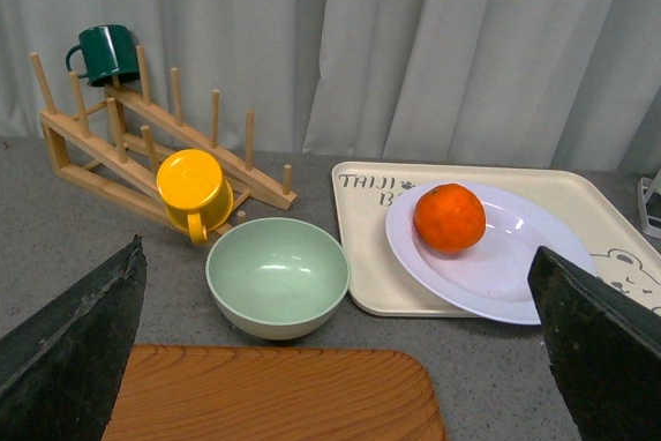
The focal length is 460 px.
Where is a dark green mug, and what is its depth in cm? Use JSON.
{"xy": [109, 53], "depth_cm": 62.1}
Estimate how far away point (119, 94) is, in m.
0.65
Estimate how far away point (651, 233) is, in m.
0.61
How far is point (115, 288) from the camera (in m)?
0.08
